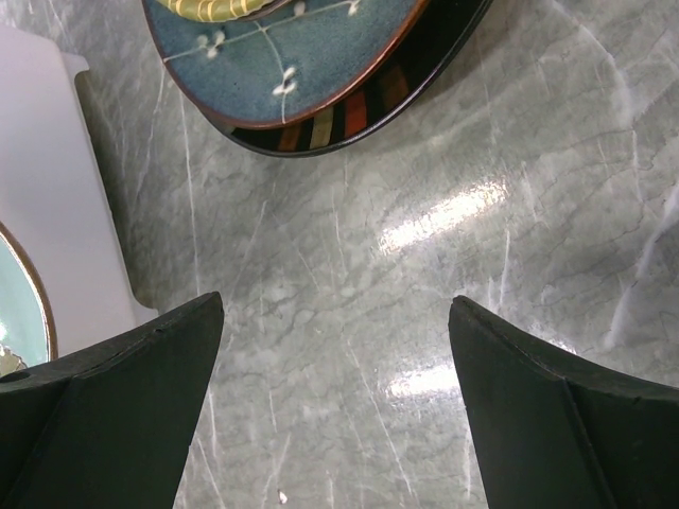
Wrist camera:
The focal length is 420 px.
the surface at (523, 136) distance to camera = 17 cm
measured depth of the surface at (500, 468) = 10 cm
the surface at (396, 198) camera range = 21 cm
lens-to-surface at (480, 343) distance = 11 cm
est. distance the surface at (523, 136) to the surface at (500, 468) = 12 cm
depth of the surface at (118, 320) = 33 cm
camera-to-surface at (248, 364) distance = 30 cm
